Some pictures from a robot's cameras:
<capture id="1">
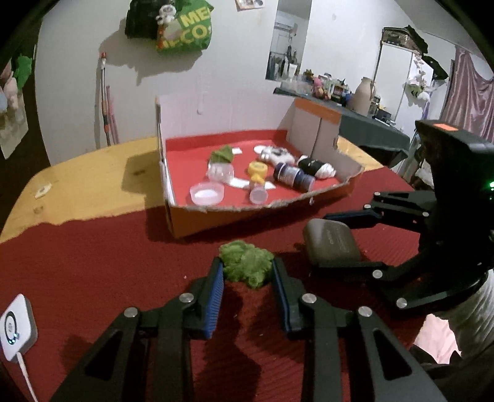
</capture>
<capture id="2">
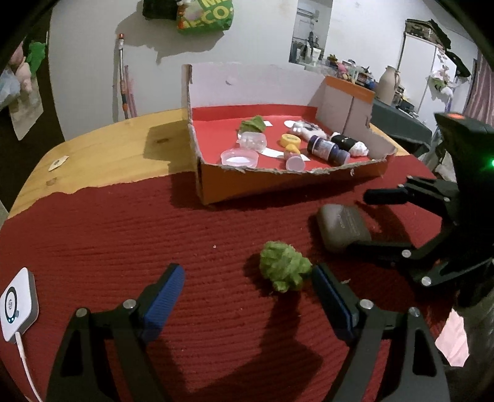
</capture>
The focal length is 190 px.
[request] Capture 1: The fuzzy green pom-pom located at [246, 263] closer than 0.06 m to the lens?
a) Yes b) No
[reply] b) No
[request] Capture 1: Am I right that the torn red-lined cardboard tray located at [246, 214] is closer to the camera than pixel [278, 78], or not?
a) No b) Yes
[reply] b) Yes
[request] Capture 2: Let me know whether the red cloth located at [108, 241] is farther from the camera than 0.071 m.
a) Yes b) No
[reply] a) Yes
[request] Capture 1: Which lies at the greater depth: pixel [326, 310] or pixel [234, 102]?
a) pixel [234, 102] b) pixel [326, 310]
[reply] a) pixel [234, 102]
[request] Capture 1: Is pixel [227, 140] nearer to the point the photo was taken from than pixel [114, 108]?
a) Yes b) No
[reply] a) Yes
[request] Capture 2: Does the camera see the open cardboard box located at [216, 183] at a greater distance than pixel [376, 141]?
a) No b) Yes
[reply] a) No
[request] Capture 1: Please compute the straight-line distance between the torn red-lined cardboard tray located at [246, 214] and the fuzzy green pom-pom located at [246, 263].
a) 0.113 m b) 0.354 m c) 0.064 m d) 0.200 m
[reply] c) 0.064 m
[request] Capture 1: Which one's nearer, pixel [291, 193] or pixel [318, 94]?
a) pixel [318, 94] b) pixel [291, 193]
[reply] b) pixel [291, 193]
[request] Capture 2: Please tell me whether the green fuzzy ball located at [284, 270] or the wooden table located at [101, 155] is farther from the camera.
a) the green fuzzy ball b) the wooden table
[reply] b) the wooden table
